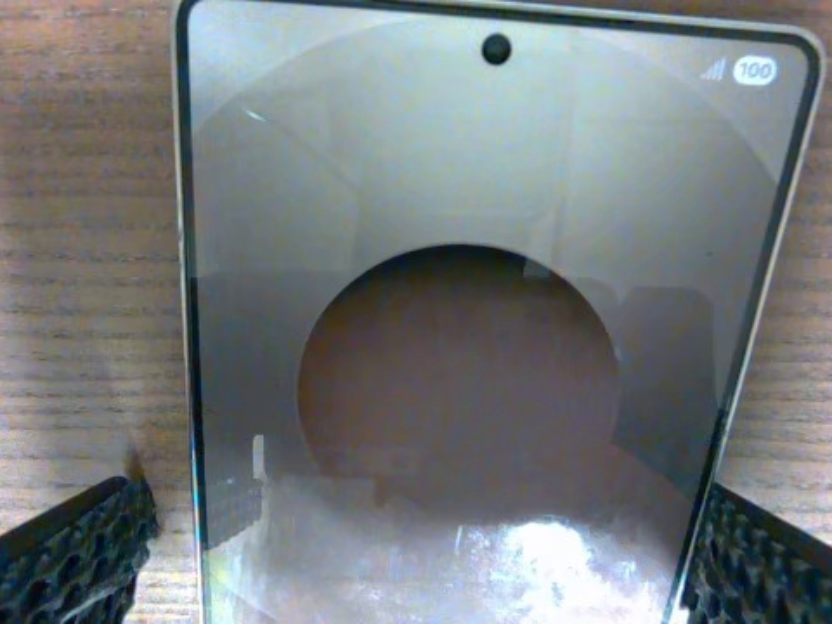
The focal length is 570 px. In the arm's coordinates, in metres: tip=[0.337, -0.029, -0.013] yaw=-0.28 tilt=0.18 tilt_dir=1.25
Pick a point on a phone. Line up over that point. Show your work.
Phone: at (487, 175)
Where the gripper would land: (411, 511)
Error right in the image ≈ 0.010 m
Error up in the image ≈ 0.056 m
Image right, in the arm's axes = (cos(yaw), sin(yaw)) = (cos(-0.28), sin(-0.28)) = (0.961, -0.276)
Image up, in the arm's axes = (-sin(yaw), cos(yaw)) = (0.276, 0.961)
Move = error right × image right + error up × image up = 0.010 × (0.961, -0.276) + 0.056 × (0.276, 0.961) = (0.025, 0.051) m
Target = tip + move = (0.337, -0.029) + (0.025, 0.051) = (0.362, 0.022) m
Length of the move = √(0.025² + 0.051²) = 0.057 m
Lined up before the move (within 0.02 m)? 0.057 ≥ 0.02, so no
